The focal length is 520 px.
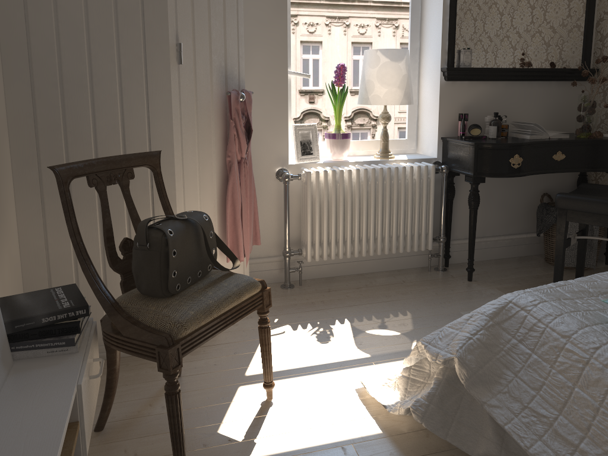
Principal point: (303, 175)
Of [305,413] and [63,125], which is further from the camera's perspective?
[63,125]

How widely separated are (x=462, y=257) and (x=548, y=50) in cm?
143

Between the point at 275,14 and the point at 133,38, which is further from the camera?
the point at 275,14

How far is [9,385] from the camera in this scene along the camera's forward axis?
1217 mm

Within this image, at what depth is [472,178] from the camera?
2.94 m

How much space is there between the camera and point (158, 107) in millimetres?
2124

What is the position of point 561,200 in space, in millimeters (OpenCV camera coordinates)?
(1309, 128, 2658)

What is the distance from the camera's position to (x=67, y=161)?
2.07 meters

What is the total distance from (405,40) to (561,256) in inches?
62.4

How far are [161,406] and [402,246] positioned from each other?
1.68 metres

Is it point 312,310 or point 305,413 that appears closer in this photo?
point 305,413

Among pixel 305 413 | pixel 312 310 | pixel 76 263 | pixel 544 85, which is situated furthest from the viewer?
pixel 544 85

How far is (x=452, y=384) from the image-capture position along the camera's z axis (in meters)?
1.59

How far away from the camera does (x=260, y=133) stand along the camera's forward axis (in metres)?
2.92

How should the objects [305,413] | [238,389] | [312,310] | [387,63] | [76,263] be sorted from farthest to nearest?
[387,63] > [312,310] > [76,263] > [238,389] > [305,413]

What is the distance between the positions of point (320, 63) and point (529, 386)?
225cm

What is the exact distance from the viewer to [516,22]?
3.25m

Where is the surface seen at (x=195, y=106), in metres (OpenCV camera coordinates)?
(-0.47, -0.30, 2.27)

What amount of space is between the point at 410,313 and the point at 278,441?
45.4 inches

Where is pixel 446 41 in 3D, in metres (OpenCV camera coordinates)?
(0.85, -0.80, 3.14)

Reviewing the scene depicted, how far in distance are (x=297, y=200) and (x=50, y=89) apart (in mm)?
1471

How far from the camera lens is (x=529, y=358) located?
1.45 m

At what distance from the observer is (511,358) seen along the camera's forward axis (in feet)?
4.91
